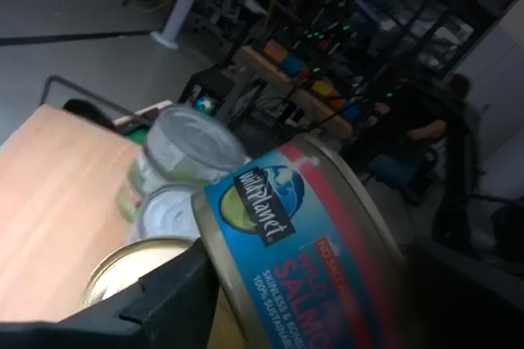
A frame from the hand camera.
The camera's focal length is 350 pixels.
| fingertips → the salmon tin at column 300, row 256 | 0.9 inches |
